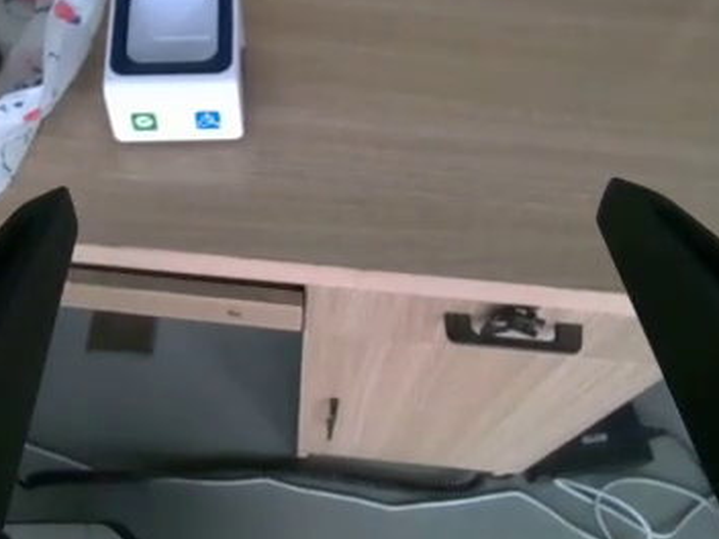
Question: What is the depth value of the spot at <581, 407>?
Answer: 716 mm

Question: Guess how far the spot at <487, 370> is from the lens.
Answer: 627 mm

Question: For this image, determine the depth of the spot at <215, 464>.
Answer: 1052 mm

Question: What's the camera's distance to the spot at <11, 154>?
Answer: 437 mm

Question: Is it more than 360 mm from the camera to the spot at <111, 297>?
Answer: yep

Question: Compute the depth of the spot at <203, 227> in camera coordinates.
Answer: 440 mm

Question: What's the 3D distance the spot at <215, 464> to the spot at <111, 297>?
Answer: 586 mm

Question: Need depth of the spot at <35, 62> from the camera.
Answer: 486 mm

